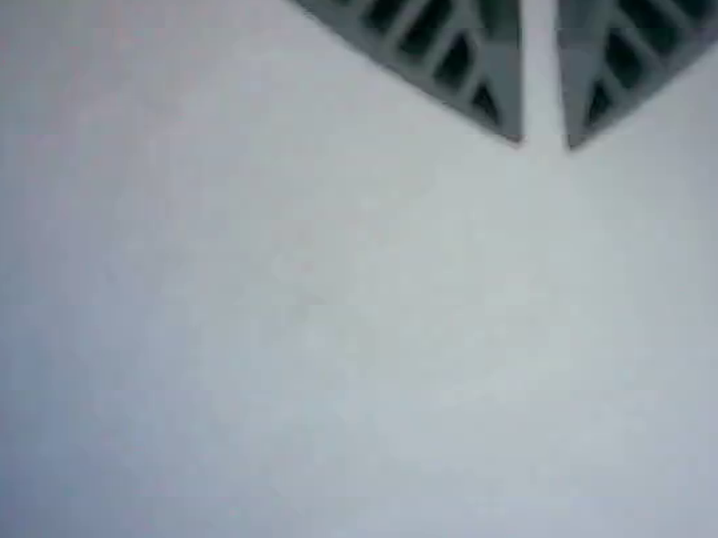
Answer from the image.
Seen from the camera, the spot at (144,68) lies at a depth of 203 mm.
Looking through the camera, the white paper near (332,369) is about 168 mm away.
The white paper near (332,369) lies at a distance from the spot at (144,68) of about 121 mm.
The camera is separated from the spot at (223,356) by 169 mm.
